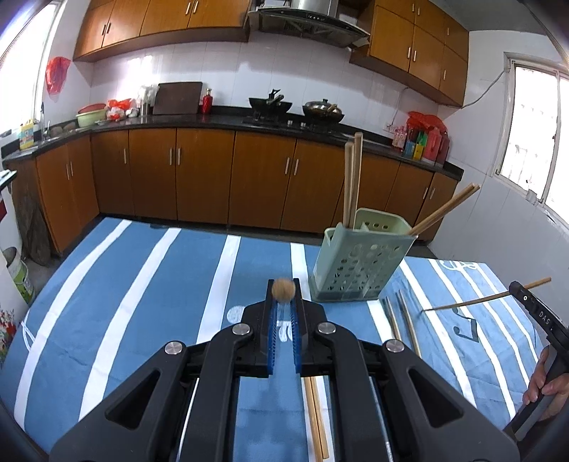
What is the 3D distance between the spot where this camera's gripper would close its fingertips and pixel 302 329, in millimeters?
54

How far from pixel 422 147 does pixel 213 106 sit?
192.9 cm

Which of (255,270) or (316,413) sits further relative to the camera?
(255,270)

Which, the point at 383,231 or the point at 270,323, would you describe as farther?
the point at 383,231

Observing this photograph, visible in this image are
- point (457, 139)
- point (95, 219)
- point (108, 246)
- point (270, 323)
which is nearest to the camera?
point (270, 323)

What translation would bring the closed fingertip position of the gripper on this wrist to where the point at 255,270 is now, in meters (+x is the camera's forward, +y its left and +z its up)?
(0.248, 0.049, -0.035)

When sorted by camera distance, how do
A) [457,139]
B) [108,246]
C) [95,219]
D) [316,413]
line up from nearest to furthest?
[316,413] < [108,246] < [95,219] < [457,139]

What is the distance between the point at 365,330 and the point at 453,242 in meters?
1.946

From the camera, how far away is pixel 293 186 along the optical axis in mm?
1453

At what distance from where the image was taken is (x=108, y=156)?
45.09 inches

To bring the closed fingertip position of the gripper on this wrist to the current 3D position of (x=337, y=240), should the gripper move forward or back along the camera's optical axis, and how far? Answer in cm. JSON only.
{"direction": "forward", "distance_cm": 14.9}

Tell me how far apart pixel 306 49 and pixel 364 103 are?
721 mm

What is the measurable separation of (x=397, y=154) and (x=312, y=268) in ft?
4.875

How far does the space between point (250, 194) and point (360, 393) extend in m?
1.463

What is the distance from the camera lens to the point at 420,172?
1461mm

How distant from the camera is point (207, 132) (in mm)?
1196

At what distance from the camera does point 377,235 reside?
272mm

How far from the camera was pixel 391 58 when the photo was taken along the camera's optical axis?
1.142 m

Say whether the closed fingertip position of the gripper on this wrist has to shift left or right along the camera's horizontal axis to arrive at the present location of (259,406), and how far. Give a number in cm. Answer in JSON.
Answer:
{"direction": "left", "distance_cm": 2.7}

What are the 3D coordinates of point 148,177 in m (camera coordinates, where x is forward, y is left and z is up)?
(1.283, 0.939, 0.372)

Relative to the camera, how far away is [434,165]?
157.3 centimetres

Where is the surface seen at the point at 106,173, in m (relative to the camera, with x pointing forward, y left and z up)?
(1.207, 1.326, 0.426)

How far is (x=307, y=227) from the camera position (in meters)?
1.644

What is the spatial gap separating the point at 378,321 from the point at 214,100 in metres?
1.905

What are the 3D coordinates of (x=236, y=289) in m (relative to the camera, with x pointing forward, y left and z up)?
(0.333, 0.075, -0.093)

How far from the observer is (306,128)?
4.541ft

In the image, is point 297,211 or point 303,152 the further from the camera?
point 297,211
